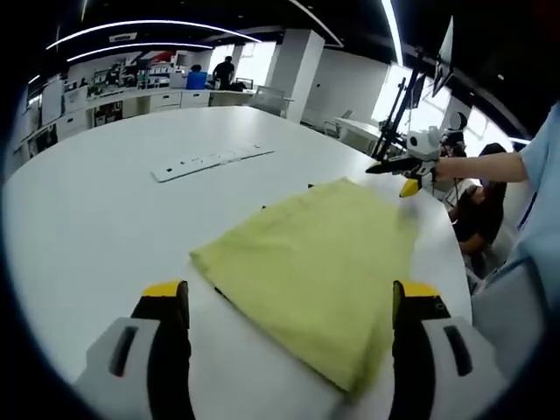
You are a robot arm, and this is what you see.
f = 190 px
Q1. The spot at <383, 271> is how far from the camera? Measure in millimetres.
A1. About 208 mm.

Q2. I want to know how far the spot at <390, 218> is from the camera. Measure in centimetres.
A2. It's about 32.4 cm away.

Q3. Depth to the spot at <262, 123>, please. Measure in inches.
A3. Around 26.3 in.

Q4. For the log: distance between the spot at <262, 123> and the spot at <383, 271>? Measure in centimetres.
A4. About 65.4 cm apart.

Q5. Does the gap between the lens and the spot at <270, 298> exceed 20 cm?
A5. no

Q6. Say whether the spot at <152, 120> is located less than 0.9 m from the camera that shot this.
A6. yes

